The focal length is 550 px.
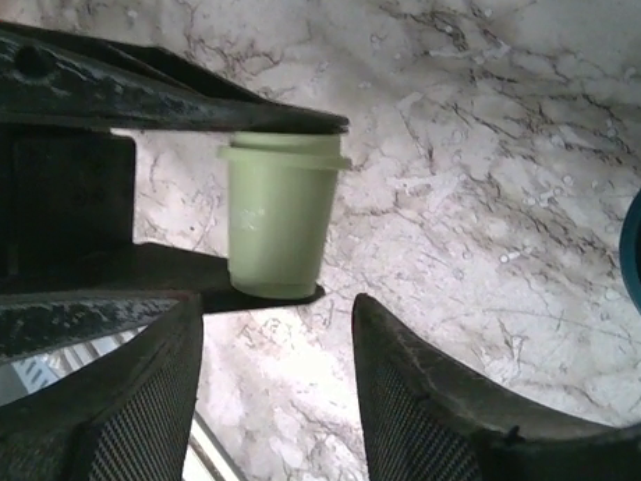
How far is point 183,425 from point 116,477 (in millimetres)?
50

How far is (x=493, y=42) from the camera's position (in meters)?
0.333

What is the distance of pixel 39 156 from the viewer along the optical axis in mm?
158

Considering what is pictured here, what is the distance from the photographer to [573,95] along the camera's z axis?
1.029ft

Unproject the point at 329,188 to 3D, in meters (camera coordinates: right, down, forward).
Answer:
(0.002, -0.014, 0.147)

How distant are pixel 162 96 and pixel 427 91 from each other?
24.5 centimetres

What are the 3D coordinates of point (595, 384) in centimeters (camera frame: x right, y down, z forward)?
(14.7, 7.7, 30.0)

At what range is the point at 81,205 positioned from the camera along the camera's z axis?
17.5 centimetres

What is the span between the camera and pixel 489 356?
12.67 inches

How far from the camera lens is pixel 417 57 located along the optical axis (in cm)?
35.1

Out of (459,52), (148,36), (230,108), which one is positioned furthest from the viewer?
(148,36)

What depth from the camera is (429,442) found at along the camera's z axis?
74 millimetres

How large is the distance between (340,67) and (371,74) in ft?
0.076

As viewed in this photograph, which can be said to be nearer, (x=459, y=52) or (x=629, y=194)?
(x=629, y=194)

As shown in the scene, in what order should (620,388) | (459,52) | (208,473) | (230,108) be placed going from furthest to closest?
(208,473), (459,52), (620,388), (230,108)

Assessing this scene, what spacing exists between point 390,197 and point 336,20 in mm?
129

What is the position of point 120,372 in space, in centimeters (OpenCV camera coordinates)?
(-3.3, 2.2, 8.9)

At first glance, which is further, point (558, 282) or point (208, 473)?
point (208, 473)

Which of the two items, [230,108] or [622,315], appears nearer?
[230,108]

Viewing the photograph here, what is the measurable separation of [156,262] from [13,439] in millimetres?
130

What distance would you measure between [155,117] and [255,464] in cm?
30.6

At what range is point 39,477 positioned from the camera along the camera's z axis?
0.161ft

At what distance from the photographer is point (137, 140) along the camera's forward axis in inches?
17.25
